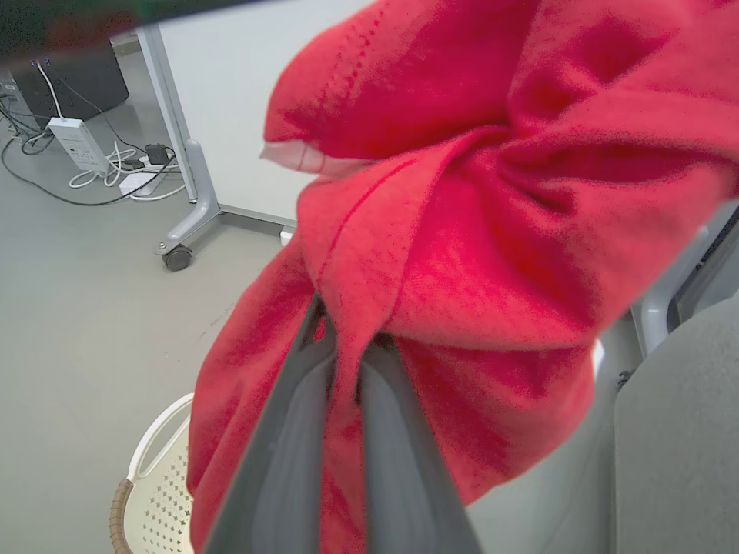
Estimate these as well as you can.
Given the surface at column 69, row 505 and the surface at column 120, row 298, return the one farther from the camera.
Answer: the surface at column 120, row 298
The surface at column 704, row 245 — depth?
Answer: 59 cm
If I'm looking through this camera, how far away is the surface at column 217, row 259?
Answer: 87 cm
What's the camera's distance to the surface at column 97, row 438?
Answer: 55 cm
In this picture, how far from the camera is the surface at column 598, row 451?
Answer: 56 cm
Report the depth value at the surface at column 20, row 306.
Answer: 75 cm
